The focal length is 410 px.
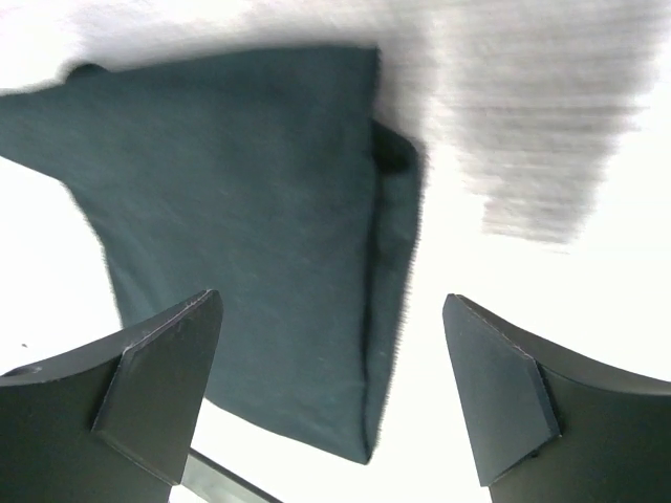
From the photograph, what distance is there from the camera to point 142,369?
0.293 ft

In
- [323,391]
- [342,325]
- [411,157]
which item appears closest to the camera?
[411,157]

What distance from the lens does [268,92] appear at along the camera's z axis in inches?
6.33

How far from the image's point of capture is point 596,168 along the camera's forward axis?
0.134 meters

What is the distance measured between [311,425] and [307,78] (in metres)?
0.220

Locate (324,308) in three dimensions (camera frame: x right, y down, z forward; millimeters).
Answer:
(-6, 29, 210)

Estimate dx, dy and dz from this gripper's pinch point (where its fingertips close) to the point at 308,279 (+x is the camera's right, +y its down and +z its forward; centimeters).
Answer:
(-1.1, -0.4, 5.4)

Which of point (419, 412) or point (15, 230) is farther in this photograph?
point (15, 230)

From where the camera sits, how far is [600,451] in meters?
0.062

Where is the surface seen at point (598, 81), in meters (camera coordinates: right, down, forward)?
(0.079, -0.051, 0.123)

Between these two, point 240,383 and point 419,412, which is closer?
point 419,412

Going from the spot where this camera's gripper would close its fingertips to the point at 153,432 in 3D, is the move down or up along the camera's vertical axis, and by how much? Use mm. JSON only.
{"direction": "down", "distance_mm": 25}

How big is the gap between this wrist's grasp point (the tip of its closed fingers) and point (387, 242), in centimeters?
4.8

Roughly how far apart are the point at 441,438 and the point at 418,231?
138 mm

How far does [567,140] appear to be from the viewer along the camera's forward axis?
13.4 cm

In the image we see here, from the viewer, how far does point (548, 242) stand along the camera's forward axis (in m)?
0.154

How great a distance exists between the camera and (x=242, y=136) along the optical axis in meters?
0.174

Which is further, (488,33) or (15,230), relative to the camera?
(15,230)

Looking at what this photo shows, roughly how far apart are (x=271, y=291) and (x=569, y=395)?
0.168 m

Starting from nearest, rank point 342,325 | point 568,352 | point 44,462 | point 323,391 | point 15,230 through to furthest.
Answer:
point 44,462 → point 568,352 → point 342,325 → point 323,391 → point 15,230

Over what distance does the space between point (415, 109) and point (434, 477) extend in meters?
0.232

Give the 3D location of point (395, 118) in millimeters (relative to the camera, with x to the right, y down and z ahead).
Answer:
(23, -52, 161)

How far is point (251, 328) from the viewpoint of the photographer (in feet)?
0.789

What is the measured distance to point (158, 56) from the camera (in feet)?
0.683

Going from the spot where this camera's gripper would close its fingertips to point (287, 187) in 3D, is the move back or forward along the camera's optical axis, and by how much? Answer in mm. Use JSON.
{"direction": "forward", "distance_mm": 29}

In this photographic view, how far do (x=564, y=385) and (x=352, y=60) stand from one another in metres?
0.125

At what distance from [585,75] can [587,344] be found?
4.09 inches
